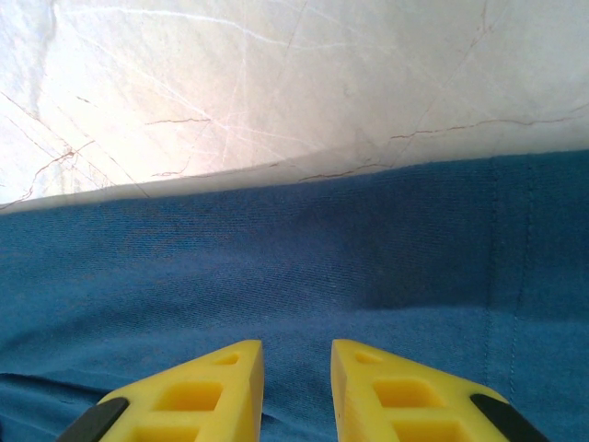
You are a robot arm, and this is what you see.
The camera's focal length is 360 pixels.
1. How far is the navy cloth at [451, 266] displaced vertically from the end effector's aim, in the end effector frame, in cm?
1.8 up
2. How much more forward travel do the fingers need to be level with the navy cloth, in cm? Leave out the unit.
1.5
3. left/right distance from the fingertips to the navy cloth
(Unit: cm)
4.2 right
